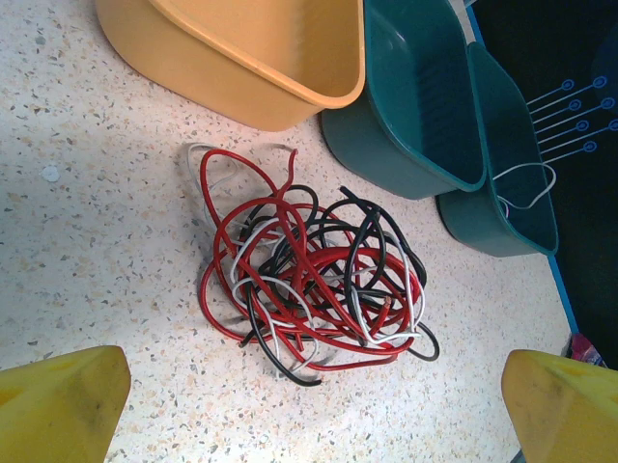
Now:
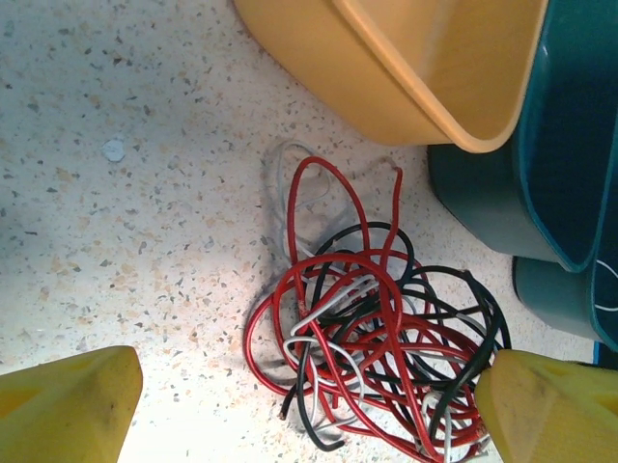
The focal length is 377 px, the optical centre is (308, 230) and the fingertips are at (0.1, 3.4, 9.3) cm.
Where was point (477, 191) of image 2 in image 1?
[364, 146]
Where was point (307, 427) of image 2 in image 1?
[281, 369]
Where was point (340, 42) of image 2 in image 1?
[196, 53]
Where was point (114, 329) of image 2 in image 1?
[84, 307]
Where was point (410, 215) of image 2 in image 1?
[322, 184]
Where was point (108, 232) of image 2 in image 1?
[61, 234]
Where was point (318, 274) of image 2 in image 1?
[246, 236]
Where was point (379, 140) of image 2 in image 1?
[270, 128]
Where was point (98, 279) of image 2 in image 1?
[62, 270]
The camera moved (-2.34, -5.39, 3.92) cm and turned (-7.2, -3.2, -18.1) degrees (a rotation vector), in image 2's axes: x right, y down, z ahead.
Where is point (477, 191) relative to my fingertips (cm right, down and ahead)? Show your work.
Same point in image 1: (364, 146)
Lens distortion: small
Without the rotation = (364, 146) rotated by (7.2, 3.2, 18.1) degrees = (420, 120)
Disparity in y = 120 − 191 = -71 px
Pixels from centre = 120 − 230 = -110 px
Depth = (focal length × move down − pixels from centre × move ahead) ÷ disparity = (377 × (-5.39) − (-110) × 3.92) ÷ (-71) = (-2032.03 − (-431.2)) ÷ (-71) = -1600.83 ÷ (-71) = 22.5 cm
Right of the camera = (x − centre x) × depth ÷ focal length = (477 − 308) × 22.5 ÷ 377 = 10.1 cm
Down from the camera = (y − centre y) × depth ÷ focal length = (191 − 230) × 22.5 ÷ 377 = -2.3 cm
Offset = (right, down, depth) − fingertips = (10.1, -2.3, 22.5) − (0.1, 3.4, 9.3) = (10.0, -5.7, 13.2) cm
Would the fingertips close on that exact spot? no
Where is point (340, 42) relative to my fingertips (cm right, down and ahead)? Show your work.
Same point in image 1: (196, 53)
Lens distortion: small
Without the rotation = (196, 53) rotated by (7.2, 3.2, 18.1) degrees = (282, -31)
Disparity in y = -31 − 42 = -73 px
Pixels from centre = -31 − 230 = -261 px
Depth = (focal length × move down − pixels from centre × move ahead) ÷ disparity = (377 × (-5.39) − (-261) × 3.92) ÷ (-73) = (-2032.03 − (-1023.12)) ÷ (-73) = -1008.91 ÷ (-73) = 13.8 cm
Right of the camera = (x − centre x) × depth ÷ focal length = (340 − 308) × 13.8 ÷ 377 = 1.2 cm
Down from the camera = (y − centre y) × depth ÷ focal length = (42 − 230) × 13.8 ÷ 377 = -6.9 cm
Offset = (right, down, depth) − fingertips = (1.2, -6.9, 13.8) − (0.1, 3.4, 9.3) = (1.1, -10.3, 4.5) cm
Would the fingertips close on that exact spot? no
